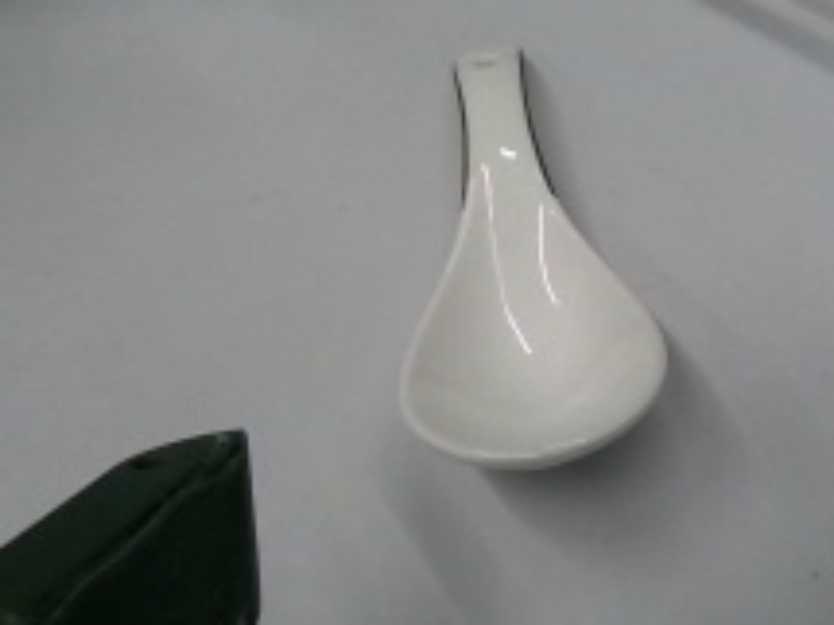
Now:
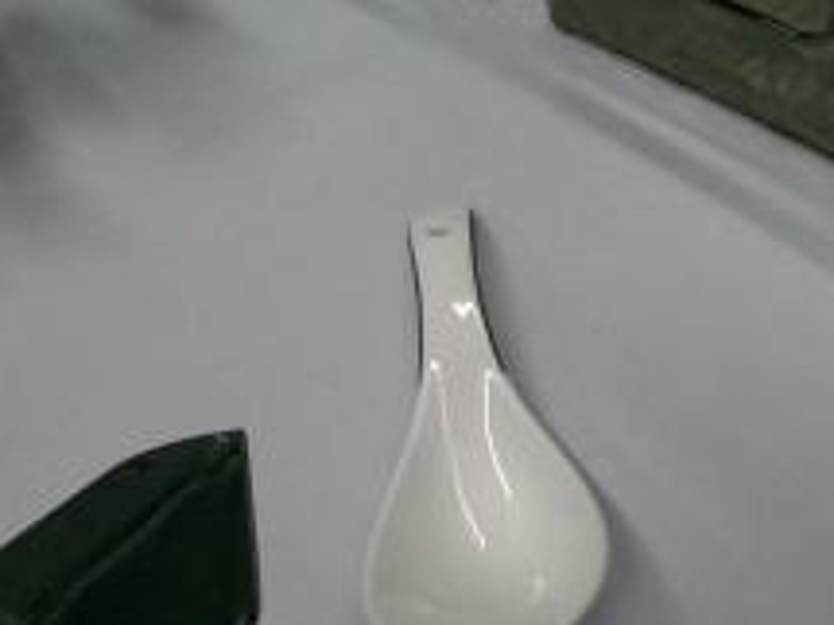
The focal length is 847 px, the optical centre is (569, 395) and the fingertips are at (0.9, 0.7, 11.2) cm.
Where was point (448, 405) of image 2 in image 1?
[494, 221]
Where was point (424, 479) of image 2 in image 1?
[468, 290]
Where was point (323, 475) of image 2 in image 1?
[359, 298]
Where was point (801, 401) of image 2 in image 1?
out of view
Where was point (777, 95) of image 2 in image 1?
out of view
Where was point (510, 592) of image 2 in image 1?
[554, 394]
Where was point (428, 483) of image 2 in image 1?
[472, 294]
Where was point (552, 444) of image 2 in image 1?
[607, 269]
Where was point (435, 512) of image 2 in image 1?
[478, 319]
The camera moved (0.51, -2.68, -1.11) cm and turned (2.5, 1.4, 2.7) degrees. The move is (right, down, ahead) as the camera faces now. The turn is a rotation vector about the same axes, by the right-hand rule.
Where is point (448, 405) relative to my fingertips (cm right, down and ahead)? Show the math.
Match in image 1: (494, 221)
Lens distortion: small
Corrected for the turn = (494, 221) rotated by (-2.5, -1.4, -2.7) degrees = (467, 263)
Shift in y = 263 - 405 = -142 px
Pixels from centre = 263 - 395 = -132 px
Depth = (focal length × move down - pixels from centre × move ahead) / shift = (847 × (-2.68) - (-132) × (-1.11)) / (-142) = (-2269.96 - 146.52) / (-142) = -2416.48 / (-142) = 17.0 cm
Right of the camera = (x - centre x) × depth / focal length = (448 - 569) × 17.0 / 847 = -2.4 cm
Down from the camera = (y - centre y) × depth / focal length = (405 - 395) × 17.0 / 847 = 0.2 cm
From the fingertips = (right, down, depth) - fingertips = (-2.4, 0.2, 17.0) - (0.9, 0.7, 11.2) = (-3.3, -0.5, 5.8) cm
Would closing now pinch that exact spot? no
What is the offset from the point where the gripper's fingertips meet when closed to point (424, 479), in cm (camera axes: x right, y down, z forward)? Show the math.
Match in image 1: (468, 290)
Lens distortion: small
Corrected for the turn = (468, 290) rotated by (-2.5, -1.4, -2.7) degrees = (443, 332)
Shift in y = 332 - 479 = -147 px
Pixels from centre = 332 - 395 = -63 px
Depth = (focal length × move down - pixels from centre × move ahead) / shift = (847 × (-2.68) - (-63) × (-1.11)) / (-147) = (-2269.96 - 69.93) / (-147) = -2339.89 / (-147) = 15.9 cm
Right of the camera = (x - centre x) × depth / focal length = (424 - 569) × 15.9 / 847 = -2.7 cm
Down from the camera = (y - centre y) × depth / focal length = (479 - 395) × 15.9 / 847 = 1.6 cm
From the fingertips = (right, down, depth) - fingertips = (-2.7, 1.6, 15.9) - (0.9, 0.7, 11.2) = (-3.6, 0.9, 4.7) cm
Would closing now pinch that exact spot? no
